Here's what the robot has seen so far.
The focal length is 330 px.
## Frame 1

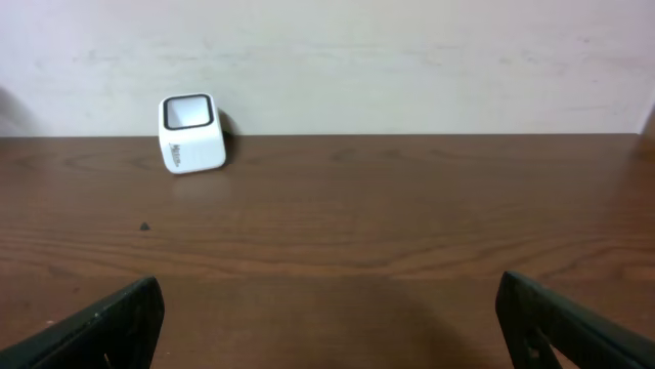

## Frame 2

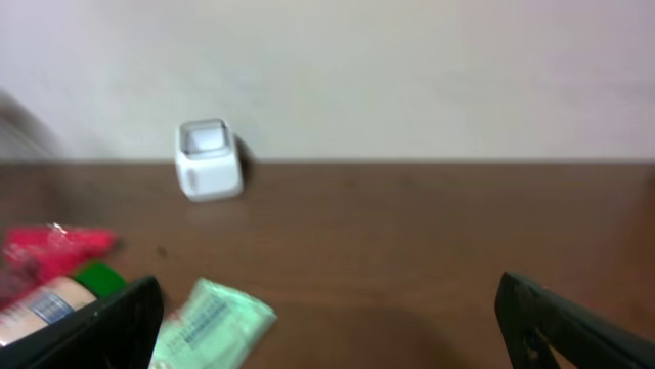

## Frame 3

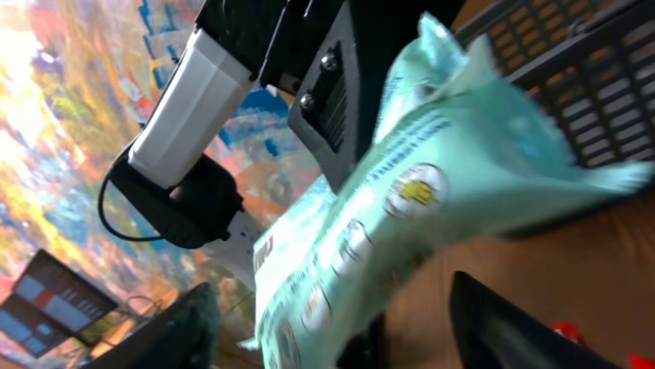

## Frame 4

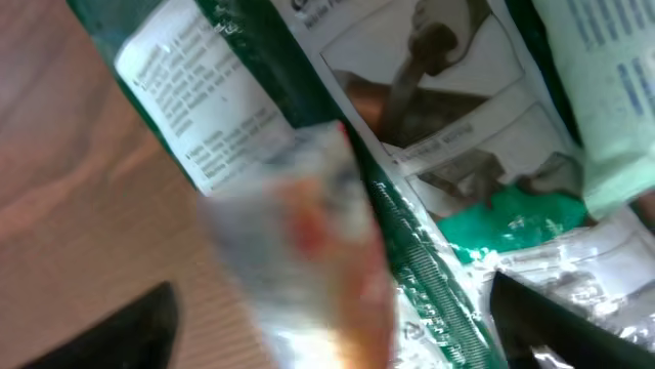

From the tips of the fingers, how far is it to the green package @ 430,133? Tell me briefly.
approx 5.9 centimeters

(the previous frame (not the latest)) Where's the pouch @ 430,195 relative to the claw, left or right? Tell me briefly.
Right, as far as I can tell.

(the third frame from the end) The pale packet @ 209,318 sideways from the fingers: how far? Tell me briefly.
Roughly 9.9 centimeters left.

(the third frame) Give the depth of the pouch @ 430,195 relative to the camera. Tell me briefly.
I'd estimate 6.2 centimeters.

